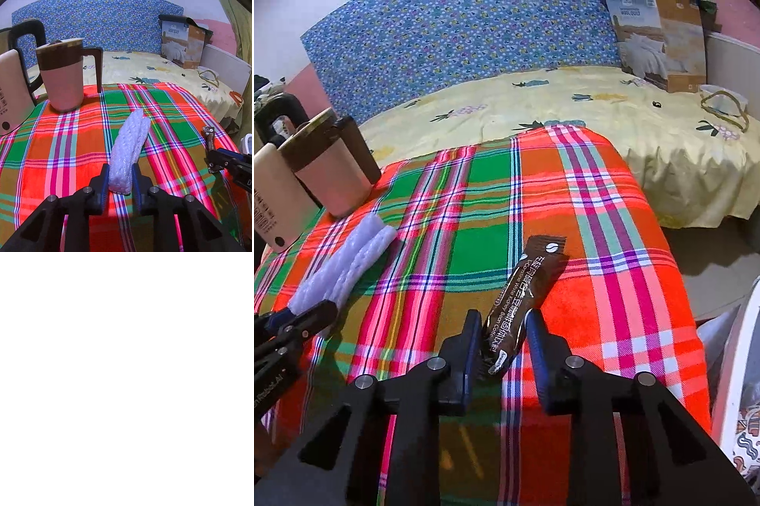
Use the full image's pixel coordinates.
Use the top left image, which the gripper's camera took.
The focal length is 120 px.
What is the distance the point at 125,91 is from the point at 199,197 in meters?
0.253

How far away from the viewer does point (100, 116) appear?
0.203m

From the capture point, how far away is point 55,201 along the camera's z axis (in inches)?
2.19

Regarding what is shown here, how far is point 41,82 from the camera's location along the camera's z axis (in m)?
0.208

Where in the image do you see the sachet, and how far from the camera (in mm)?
(209, 135), 176 mm

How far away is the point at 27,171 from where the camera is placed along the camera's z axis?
4.45 inches

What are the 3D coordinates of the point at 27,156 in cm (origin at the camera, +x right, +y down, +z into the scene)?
(-14.9, 4.3, 12.9)

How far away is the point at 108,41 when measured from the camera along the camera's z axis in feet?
3.326

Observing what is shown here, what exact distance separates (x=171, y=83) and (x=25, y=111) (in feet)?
1.375

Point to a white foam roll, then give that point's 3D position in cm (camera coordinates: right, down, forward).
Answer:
[132, 135], at (0.8, 1.1, 13.7)

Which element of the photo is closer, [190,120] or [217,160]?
[217,160]

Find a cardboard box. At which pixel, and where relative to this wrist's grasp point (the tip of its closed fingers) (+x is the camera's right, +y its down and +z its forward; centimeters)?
(181, 44), offset (55.1, -85.7, 75.3)

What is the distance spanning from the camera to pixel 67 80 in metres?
0.174

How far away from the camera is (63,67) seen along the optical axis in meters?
0.154

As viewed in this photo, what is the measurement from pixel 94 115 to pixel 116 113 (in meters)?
0.039

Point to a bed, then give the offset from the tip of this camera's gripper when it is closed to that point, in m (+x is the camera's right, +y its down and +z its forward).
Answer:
(142, 66), offset (0.128, -0.487, 0.665)

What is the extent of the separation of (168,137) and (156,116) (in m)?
0.052

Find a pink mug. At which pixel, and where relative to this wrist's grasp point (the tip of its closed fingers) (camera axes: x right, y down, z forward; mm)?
[63, 77], offset (-98, -128, 39)

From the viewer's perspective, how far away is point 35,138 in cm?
15.6

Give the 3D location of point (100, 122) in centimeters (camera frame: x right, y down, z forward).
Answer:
(-4.2, -0.6, 19.2)

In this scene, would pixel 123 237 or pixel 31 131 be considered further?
pixel 31 131

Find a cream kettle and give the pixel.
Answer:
[2, 93]

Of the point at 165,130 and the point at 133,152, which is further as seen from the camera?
the point at 165,130
